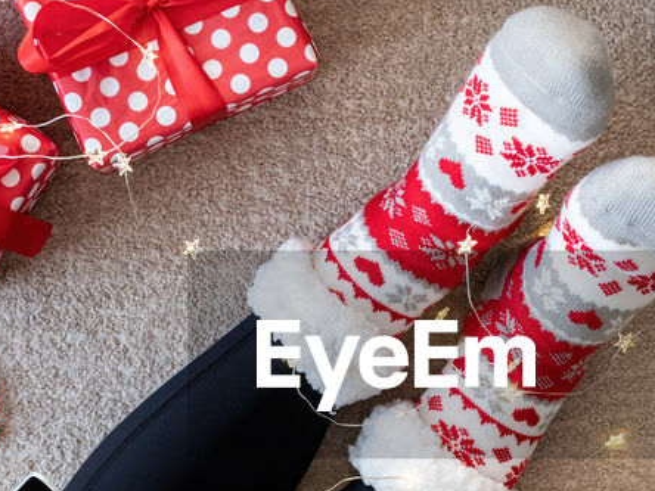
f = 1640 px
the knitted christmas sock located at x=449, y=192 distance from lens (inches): 43
